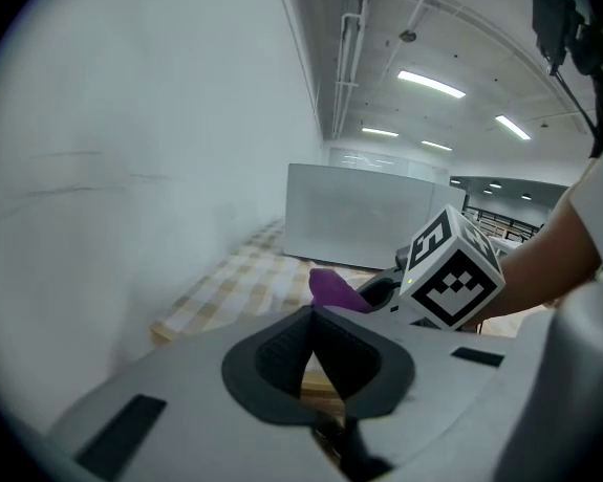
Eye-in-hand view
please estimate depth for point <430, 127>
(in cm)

It's about 347.9 cm away.

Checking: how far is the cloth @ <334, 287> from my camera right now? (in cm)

Estimated at 21.0 cm.

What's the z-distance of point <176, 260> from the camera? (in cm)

I'd say 35.1 cm.

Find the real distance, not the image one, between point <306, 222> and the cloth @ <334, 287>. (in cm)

21.8 cm or so.

